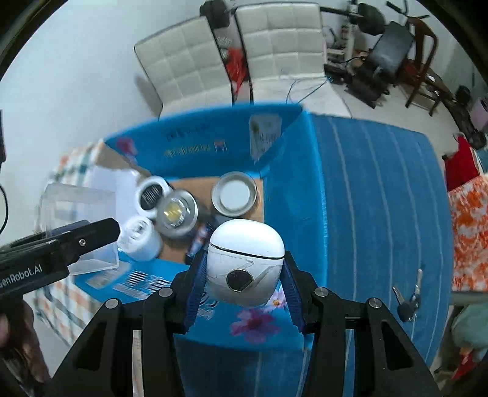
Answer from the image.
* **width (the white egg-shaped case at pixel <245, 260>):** 4.3 cm
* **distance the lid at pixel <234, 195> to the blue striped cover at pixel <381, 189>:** 24.1 cm
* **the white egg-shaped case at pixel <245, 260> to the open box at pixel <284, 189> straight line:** 14.3 cm
